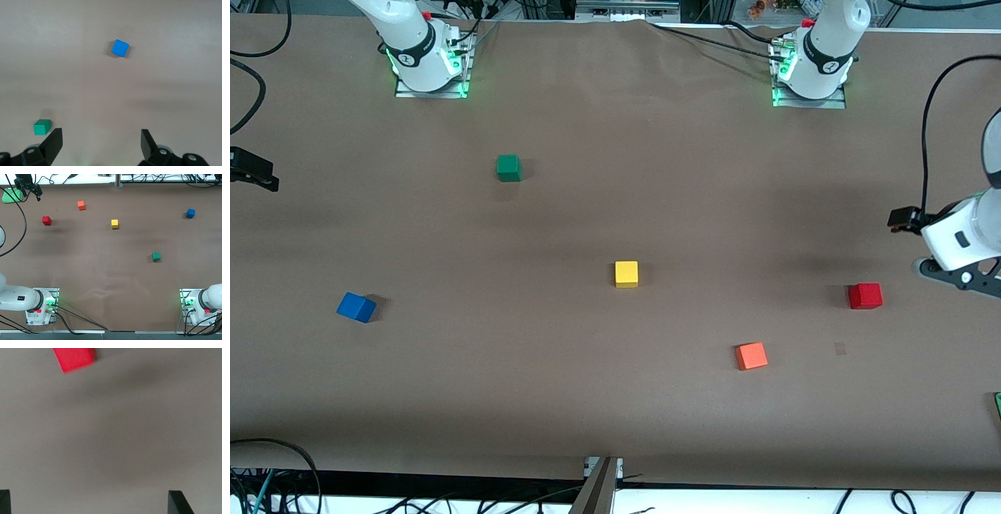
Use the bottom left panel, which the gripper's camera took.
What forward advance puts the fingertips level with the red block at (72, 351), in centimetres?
22.7
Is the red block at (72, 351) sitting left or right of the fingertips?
left
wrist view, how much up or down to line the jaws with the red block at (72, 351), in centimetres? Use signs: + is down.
-10.7
